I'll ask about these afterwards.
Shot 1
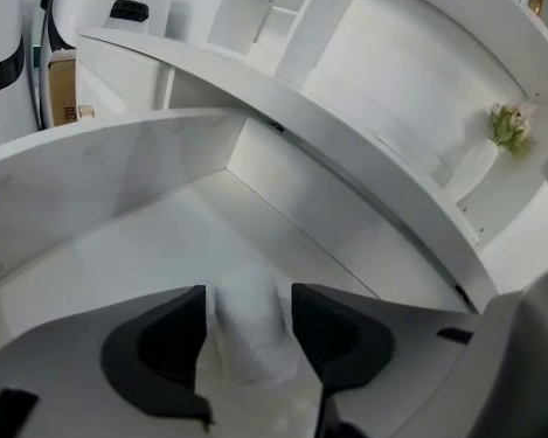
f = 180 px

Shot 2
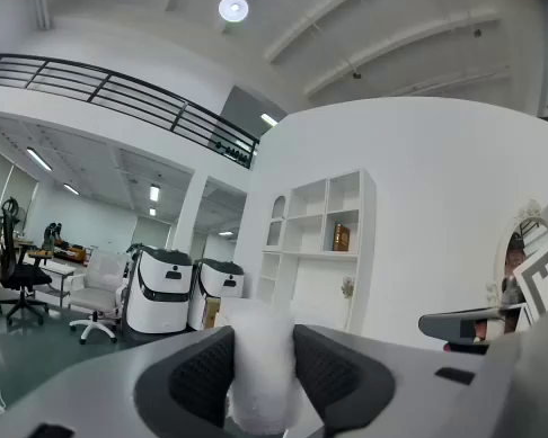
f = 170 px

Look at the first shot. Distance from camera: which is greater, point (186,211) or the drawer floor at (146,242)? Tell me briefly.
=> Farther: point (186,211)
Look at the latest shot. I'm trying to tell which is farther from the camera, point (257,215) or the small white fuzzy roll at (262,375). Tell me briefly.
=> Point (257,215).
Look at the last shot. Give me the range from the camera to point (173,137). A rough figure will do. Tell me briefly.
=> Depth: 2.33m.
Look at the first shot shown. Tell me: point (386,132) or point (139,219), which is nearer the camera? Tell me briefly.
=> Closer: point (139,219)
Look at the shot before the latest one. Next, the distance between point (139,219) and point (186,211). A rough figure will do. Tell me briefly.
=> They're about 0.04m apart.
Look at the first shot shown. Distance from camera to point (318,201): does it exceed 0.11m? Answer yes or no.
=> yes
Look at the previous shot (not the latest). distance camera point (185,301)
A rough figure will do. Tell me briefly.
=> Depth: 0.07m.
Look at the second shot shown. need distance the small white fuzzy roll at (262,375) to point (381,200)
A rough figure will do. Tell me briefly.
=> I get 1.42m.
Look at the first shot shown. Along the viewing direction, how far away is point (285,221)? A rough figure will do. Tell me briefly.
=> 0.21m or so.
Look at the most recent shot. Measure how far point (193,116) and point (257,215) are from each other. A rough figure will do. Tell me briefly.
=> Approximately 2.21m.
